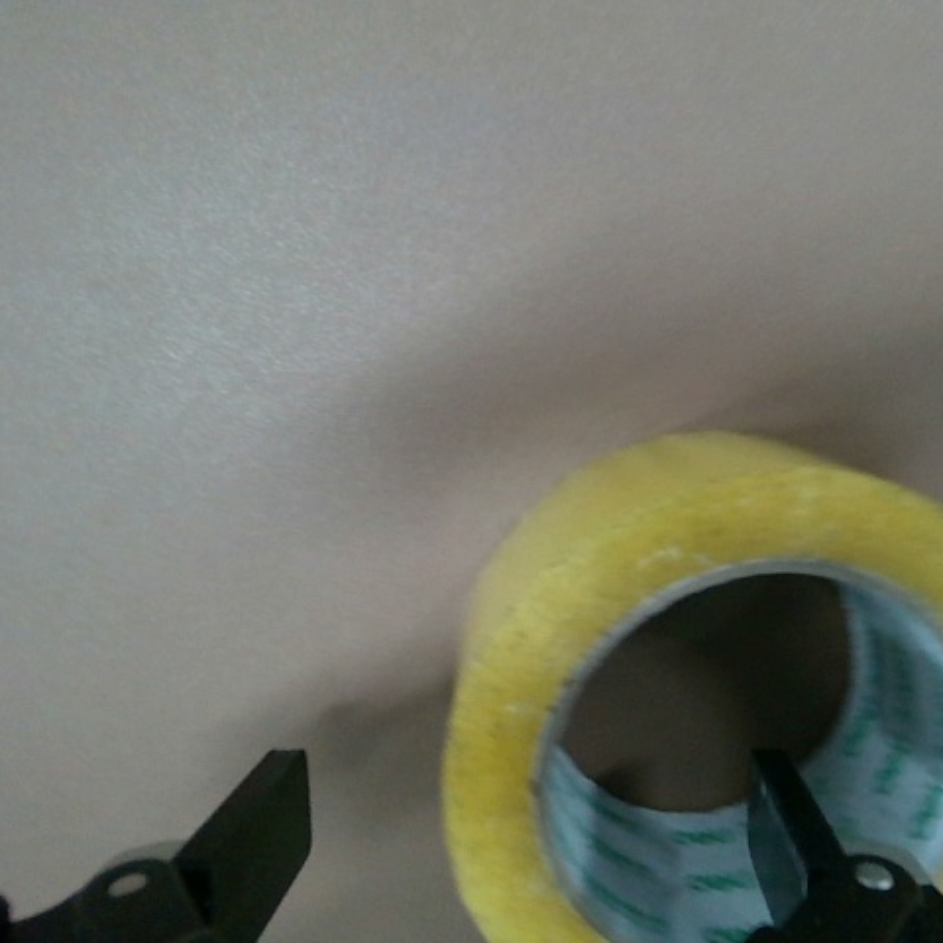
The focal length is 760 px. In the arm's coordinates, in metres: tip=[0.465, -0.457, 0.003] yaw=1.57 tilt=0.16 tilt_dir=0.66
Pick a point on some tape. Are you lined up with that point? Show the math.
Tape: pixel (729, 511)
Where the gripper would land: (529, 767)
Offset right in the picture ≈ 0.031 m
Offset up in the picture ≈ 0.066 m
Picture right, in the arm's axes = (cos(yaw), sin(yaw)) = (cos(1.57), sin(1.57)) = (0.001, 1.000)
Picture up, in the arm's axes = (-sin(yaw), cos(yaw)) = (-1.000, 0.001)
Move = offset right × picture right + offset up × picture up = 0.031 × (0.001, 1.000) + 0.066 × (-1.000, 0.001) = (-0.066, 0.031) m
Target = tip + move = (0.465, -0.457) + (-0.066, 0.031) = (0.399, -0.426) m
Distance to move = √((-0.066)² + 0.031²) = 0.073 m
Lined up (within 0.02 m)? 0.073 ≥ 0.02, so no
